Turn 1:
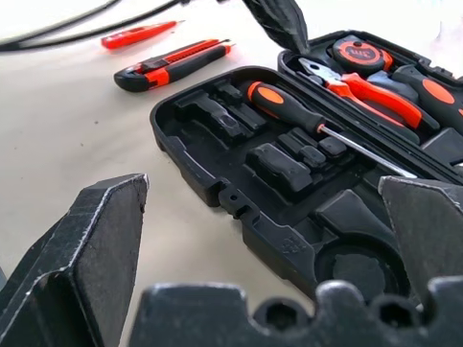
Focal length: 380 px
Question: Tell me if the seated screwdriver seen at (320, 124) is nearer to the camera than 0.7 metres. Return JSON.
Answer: {"estimate": true}

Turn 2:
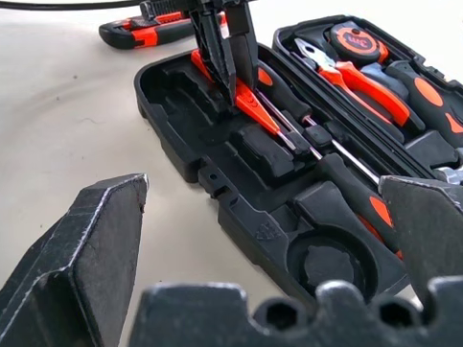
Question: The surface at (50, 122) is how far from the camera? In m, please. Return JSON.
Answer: {"estimate_m": 0.289}

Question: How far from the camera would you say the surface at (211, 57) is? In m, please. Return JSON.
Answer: {"estimate_m": 0.286}

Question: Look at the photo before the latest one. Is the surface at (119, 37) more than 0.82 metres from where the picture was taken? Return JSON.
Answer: {"estimate": false}

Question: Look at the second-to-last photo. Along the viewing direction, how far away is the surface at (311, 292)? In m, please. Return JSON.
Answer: {"estimate_m": 0.213}

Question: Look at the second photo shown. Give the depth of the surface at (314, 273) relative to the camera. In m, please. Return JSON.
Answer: {"estimate_m": 0.221}

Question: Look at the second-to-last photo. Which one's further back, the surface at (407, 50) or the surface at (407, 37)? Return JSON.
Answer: {"estimate": "surface at (407, 37)"}

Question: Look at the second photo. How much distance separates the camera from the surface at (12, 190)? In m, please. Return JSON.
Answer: {"estimate_m": 0.246}

